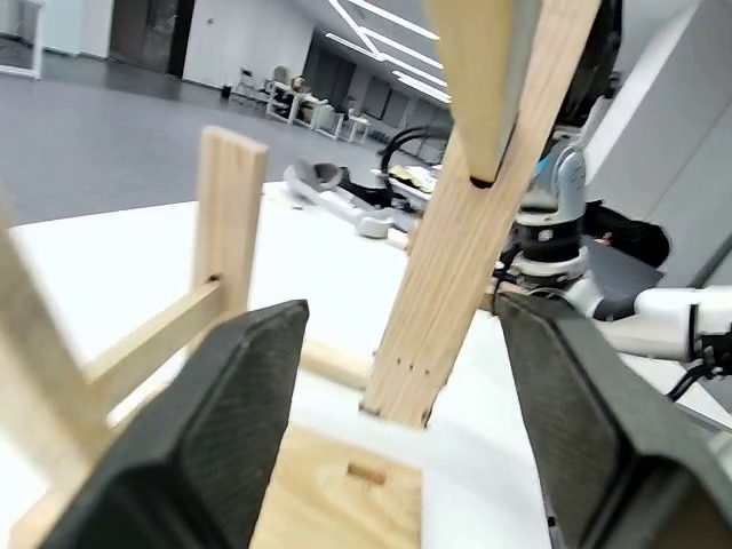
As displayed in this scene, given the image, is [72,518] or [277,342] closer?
[72,518]

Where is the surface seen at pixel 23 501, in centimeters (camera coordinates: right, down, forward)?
(-22.6, 13.1, 21.0)

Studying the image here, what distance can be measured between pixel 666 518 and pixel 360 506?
25.9cm

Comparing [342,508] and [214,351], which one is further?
[342,508]

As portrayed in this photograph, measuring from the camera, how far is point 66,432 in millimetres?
139

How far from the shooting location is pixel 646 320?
36.8cm

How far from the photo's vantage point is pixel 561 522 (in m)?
0.067

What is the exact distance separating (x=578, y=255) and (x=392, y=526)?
1.039 ft

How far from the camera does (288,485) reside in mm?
256

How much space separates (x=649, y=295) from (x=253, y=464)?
0.439 metres

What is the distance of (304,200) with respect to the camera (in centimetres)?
94.5

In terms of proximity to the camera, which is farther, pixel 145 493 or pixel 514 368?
pixel 514 368

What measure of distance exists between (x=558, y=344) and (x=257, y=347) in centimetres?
5.9

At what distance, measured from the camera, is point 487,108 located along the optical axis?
8.5cm

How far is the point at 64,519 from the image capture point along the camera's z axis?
1.67 inches

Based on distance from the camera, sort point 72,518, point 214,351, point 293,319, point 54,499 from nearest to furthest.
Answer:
point 72,518, point 214,351, point 293,319, point 54,499

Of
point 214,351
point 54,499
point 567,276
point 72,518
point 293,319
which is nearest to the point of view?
point 72,518

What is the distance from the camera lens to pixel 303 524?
23.5 cm

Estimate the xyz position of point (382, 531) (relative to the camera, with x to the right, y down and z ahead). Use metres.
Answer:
(-0.002, 0.173, 0.251)

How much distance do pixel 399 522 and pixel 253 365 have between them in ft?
0.832

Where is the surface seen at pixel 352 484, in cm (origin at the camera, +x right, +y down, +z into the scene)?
(-2.5, 15.2, 27.3)

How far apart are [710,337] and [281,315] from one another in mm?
425

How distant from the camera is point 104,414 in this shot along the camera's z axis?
0.156m
